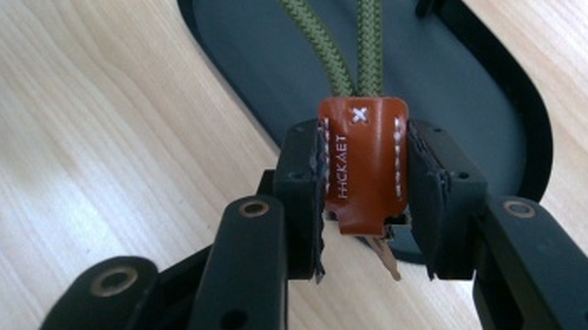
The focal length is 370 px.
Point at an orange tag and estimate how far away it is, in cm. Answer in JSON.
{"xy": [364, 123], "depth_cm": 9.1}
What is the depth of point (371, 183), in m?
0.091
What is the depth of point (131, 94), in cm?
26.4
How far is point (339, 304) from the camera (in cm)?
24.0
